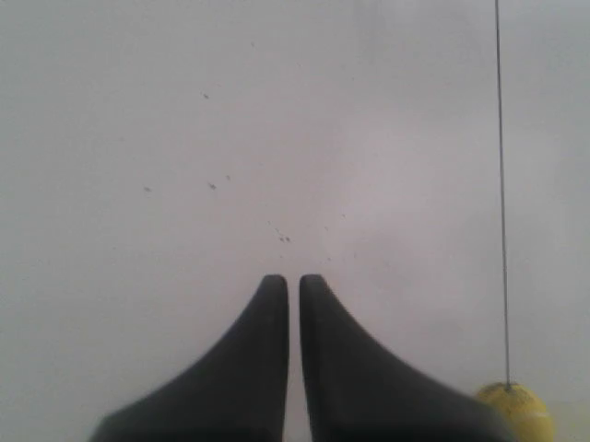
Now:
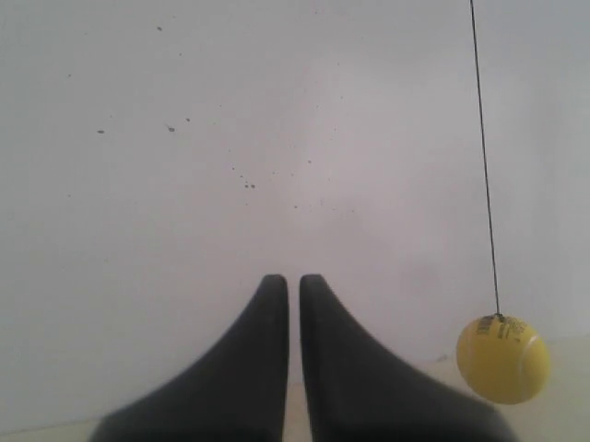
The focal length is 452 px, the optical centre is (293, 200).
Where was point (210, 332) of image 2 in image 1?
hidden
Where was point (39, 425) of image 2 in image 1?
out of view
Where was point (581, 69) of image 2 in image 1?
out of view
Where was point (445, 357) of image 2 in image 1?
hidden
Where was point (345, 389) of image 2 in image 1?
on the gripper
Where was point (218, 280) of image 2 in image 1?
hidden
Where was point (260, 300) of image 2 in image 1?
on the gripper
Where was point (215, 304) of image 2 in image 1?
hidden
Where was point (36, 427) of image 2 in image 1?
out of view
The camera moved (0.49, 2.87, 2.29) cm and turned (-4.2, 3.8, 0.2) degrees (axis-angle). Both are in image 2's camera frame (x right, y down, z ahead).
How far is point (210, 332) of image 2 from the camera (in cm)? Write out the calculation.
Match in image 1: hidden, so can't triangulate
Depth by eye ≈ 63.4 cm
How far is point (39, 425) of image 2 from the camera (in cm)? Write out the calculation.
Match in image 1: out of view, so can't triangulate
Depth by eye ≈ 59.7 cm
